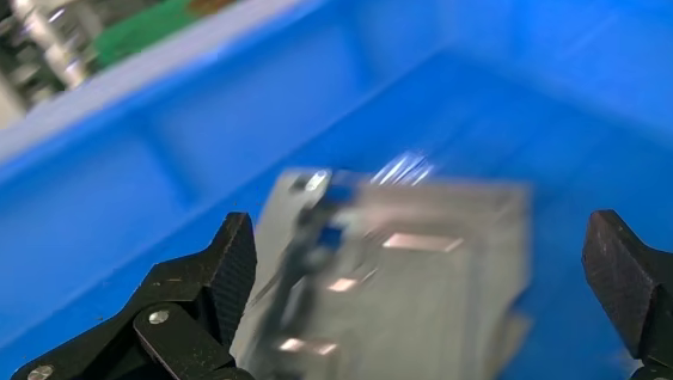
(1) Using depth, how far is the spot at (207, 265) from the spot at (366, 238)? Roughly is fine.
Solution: 12 cm.
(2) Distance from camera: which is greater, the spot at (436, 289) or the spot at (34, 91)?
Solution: The spot at (34, 91).
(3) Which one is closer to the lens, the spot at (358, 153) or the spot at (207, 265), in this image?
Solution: The spot at (207, 265).
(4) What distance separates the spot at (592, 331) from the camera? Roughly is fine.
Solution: 19 cm.
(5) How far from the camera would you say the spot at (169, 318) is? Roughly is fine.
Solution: 11 cm.
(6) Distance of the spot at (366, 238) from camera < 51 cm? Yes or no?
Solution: Yes.
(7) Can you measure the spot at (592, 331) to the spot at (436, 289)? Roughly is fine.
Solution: 6 cm.
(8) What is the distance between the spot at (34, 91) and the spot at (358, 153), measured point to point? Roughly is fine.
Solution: 241 cm.
